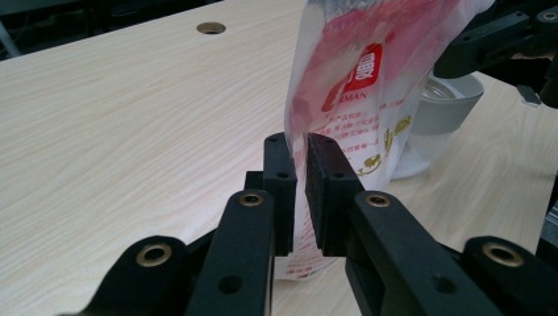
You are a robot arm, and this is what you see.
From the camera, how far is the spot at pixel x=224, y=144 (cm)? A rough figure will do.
31 centimetres
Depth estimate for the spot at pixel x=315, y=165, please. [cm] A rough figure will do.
9 centimetres
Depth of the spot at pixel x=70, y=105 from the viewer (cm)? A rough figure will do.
33 centimetres
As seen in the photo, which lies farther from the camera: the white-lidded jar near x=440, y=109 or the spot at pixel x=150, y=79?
the spot at pixel x=150, y=79
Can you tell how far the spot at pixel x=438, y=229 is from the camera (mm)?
262 millimetres
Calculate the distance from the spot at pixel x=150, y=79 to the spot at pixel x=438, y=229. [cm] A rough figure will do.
38 centimetres
